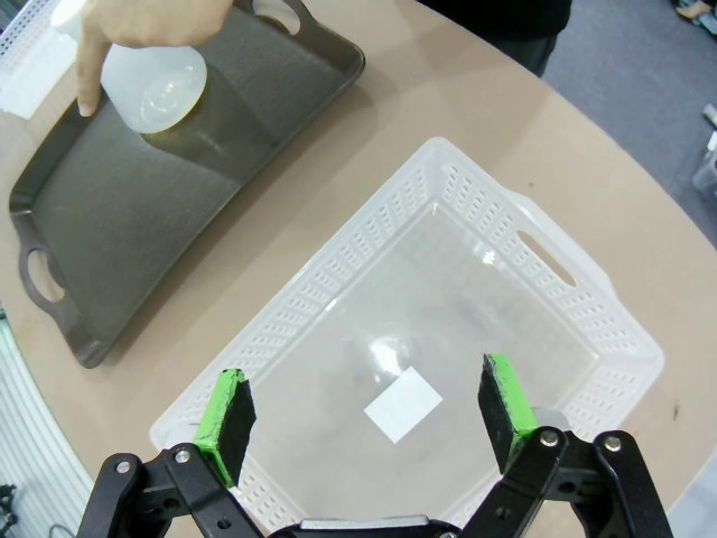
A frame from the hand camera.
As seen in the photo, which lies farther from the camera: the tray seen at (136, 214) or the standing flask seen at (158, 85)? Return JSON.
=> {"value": "tray"}
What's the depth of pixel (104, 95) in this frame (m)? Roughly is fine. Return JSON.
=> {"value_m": 0.39}
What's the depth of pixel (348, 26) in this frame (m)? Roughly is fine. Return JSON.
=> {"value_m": 0.36}
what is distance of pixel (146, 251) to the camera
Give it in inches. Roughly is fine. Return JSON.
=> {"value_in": 14}
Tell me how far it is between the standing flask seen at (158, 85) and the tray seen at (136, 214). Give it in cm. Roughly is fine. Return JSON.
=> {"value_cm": 13}
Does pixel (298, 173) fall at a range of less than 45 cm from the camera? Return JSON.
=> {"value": true}
